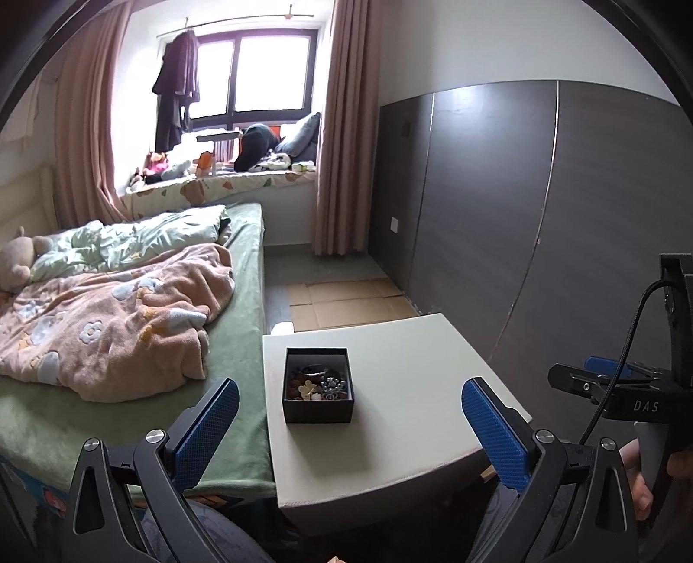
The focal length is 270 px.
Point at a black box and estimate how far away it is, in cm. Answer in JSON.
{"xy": [297, 409], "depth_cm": 35.4}
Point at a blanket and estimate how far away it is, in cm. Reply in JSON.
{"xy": [124, 337], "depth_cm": 36.4}
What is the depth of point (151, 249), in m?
0.771
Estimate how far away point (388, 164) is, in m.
1.584
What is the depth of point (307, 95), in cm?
207.0
